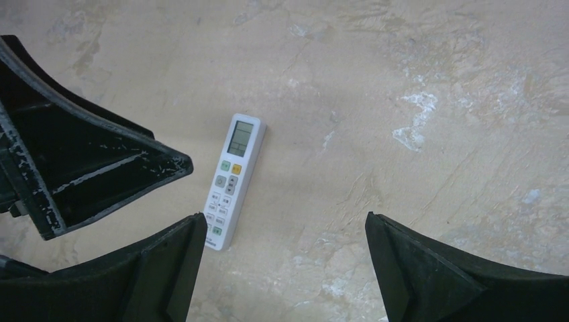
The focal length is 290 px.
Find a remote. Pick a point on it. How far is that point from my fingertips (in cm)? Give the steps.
Where the fingertips would meet: pixel (286, 216), depth ≈ 14.8 cm
Remote: pixel (245, 133), depth ≈ 31.8 cm
Forward = object depth - fingertip depth = 31.8 - 14.8 = 17.0 cm
Right of the fingertips ≈ -4.6 cm
Down from the fingertips ≈ -6.0 cm
Total distance = √(forward² + right² + down²) = √(17.0² + (-4.6)² + (-6.0)²) = 18.6 cm
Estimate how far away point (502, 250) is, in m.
0.254
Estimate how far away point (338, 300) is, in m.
0.289
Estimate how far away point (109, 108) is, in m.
0.407
